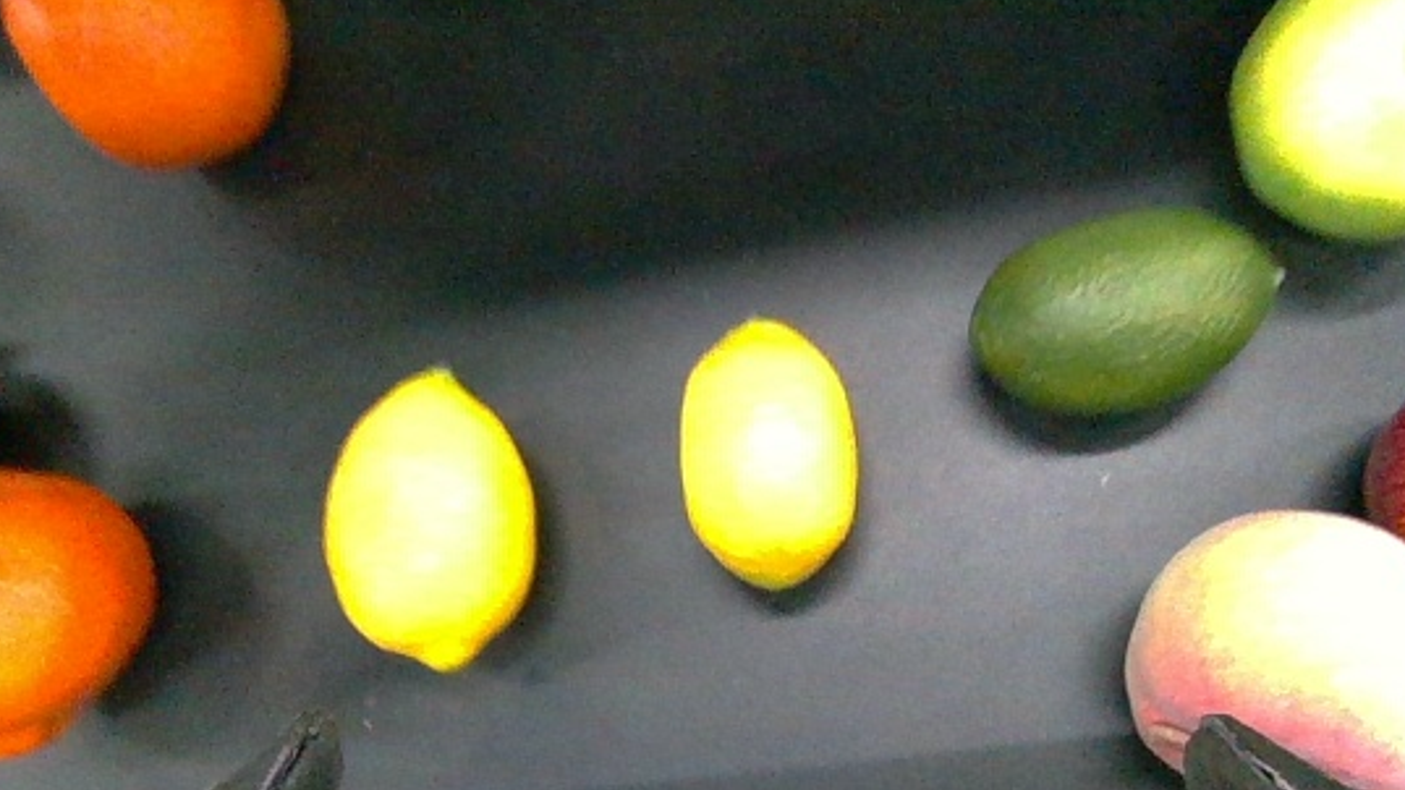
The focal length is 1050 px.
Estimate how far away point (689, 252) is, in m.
0.346
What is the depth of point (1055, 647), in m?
0.286
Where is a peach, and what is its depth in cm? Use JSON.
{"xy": [1312, 650], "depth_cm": 20.6}
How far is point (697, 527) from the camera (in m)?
0.287
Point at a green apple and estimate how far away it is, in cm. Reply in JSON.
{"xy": [1377, 77], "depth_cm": 24.6}
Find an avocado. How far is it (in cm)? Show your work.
Position in the image: (1121, 307)
Opposite edges: (1096, 220), (1158, 406)
Apparent size = √((1158 − 1096)² + (406 − 220)²) = 196 px
Actual size ≈ 5.2 cm
Distance = focal length × actual size / apparent size = 1050 × 5.2 / 196 = 27.9 cm
